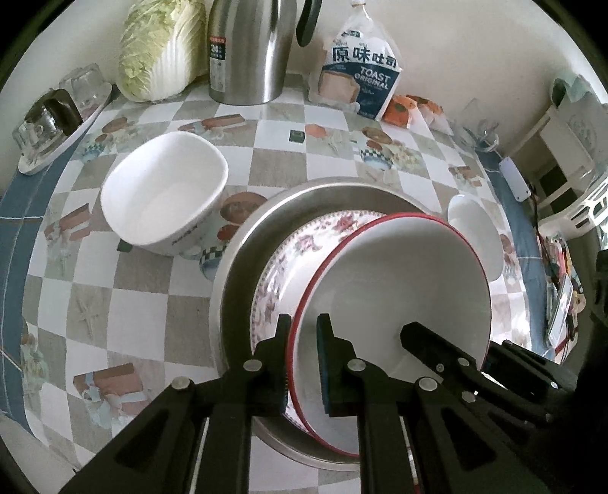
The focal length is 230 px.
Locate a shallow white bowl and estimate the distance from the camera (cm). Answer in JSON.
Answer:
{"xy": [474, 227], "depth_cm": 24.9}

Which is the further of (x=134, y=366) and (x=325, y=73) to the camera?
(x=325, y=73)

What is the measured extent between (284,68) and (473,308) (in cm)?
39.4

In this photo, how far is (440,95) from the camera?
0.38 meters

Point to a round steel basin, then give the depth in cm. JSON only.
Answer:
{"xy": [243, 258], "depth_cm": 14.9}

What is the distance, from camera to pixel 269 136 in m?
0.27

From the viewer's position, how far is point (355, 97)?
296 millimetres

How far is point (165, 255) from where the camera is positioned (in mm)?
197

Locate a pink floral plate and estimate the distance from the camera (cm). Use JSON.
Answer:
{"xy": [288, 262], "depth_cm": 16.6}

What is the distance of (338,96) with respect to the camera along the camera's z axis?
0.982 ft

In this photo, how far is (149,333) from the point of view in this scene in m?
0.17

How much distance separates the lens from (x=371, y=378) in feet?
0.23

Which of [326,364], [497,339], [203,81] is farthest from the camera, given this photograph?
[203,81]

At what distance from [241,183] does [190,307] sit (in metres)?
0.14

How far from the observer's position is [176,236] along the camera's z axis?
0.499 feet

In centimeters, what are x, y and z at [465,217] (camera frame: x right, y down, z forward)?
(21.4, -5.8, 25.0)

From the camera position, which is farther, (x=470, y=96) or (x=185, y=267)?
(x=470, y=96)

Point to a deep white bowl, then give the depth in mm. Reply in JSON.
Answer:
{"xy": [163, 198], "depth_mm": 214}

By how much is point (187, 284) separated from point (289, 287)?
0.10m

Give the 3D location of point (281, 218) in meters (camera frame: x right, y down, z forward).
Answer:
(-0.016, -0.031, 0.166)

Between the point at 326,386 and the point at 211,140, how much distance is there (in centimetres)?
29.7
